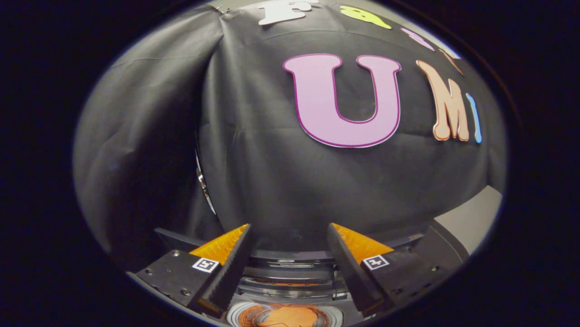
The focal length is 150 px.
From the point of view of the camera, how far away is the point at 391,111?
0.280m

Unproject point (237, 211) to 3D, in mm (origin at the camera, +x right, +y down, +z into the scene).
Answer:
(-144, 124, 345)

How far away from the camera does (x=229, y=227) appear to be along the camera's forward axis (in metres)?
0.348

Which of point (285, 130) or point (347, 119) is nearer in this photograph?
point (347, 119)

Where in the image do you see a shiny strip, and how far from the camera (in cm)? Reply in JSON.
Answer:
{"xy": [203, 184], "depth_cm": 34.2}

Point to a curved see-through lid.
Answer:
(290, 274)

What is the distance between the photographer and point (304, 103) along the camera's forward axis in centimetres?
33.5

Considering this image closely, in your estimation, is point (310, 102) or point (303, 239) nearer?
point (310, 102)

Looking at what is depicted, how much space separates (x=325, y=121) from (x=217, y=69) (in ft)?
1.100

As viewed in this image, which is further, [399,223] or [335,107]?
[399,223]

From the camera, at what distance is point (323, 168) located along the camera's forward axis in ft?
1.243

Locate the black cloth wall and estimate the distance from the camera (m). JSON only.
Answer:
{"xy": [280, 181], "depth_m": 0.404}

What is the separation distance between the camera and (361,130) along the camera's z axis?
0.322 m

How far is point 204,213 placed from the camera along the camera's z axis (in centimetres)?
32.6

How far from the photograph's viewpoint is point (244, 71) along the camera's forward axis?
12.69 inches

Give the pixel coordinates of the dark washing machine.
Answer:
[437,243]

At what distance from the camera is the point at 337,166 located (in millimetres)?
371

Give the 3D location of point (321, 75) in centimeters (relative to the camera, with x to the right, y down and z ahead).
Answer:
(6.8, -26.6, 29.3)

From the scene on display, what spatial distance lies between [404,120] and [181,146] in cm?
54.4

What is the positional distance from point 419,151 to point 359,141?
0.193m

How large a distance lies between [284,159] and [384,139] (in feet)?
0.866
